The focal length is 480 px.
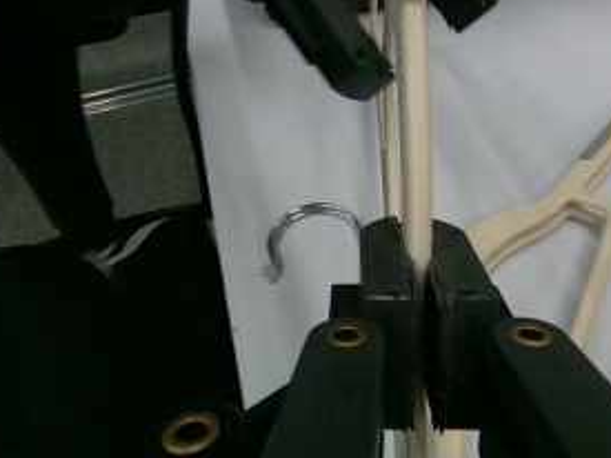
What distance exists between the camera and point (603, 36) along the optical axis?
1.026ft

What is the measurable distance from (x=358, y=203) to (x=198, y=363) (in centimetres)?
14.3

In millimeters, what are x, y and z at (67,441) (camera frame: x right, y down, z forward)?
(-110, 100, 240)

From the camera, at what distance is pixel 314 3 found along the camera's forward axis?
4.97 inches

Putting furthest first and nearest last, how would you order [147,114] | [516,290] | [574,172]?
1. [147,114]
2. [574,172]
3. [516,290]

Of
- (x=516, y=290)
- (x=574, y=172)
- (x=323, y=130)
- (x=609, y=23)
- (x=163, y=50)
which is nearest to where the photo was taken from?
(x=516, y=290)

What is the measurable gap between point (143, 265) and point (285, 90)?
162 mm

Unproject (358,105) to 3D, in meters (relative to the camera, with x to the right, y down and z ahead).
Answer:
(0.034, -0.077, 0.300)

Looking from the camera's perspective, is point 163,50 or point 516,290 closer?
point 516,290

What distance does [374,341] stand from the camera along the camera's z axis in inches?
2.74

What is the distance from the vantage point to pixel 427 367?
3.35 inches

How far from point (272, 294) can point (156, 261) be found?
0.521ft

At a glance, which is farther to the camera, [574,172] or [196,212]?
[196,212]

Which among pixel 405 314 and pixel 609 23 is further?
pixel 609 23

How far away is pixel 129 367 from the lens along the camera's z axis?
0.291 m

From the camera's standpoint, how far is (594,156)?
247 mm

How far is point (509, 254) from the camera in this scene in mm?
225

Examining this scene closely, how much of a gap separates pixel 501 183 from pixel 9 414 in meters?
0.261

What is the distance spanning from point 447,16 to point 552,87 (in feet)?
0.559

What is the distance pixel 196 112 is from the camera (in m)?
0.314

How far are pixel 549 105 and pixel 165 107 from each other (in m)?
1.187

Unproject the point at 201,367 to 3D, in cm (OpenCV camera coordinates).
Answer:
(-6.3, 8.5, 30.5)

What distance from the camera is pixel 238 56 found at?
0.343 metres
